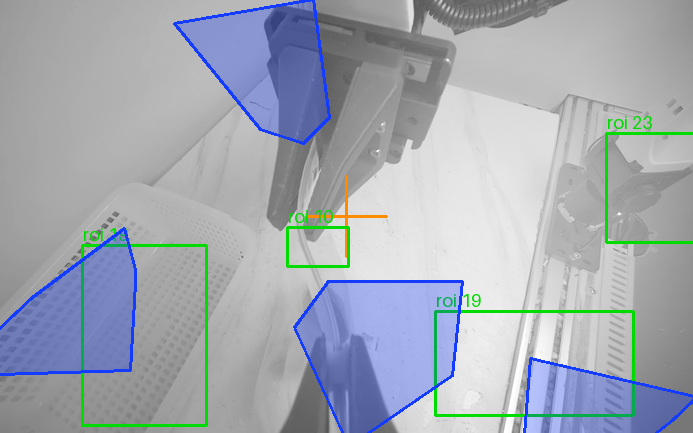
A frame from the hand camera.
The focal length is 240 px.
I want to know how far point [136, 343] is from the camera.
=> 370 mm
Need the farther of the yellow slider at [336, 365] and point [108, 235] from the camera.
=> point [108, 235]
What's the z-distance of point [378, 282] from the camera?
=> 397 mm
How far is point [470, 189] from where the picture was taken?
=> 471 mm
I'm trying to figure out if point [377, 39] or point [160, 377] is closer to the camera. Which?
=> point [377, 39]
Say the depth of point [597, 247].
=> 395 mm
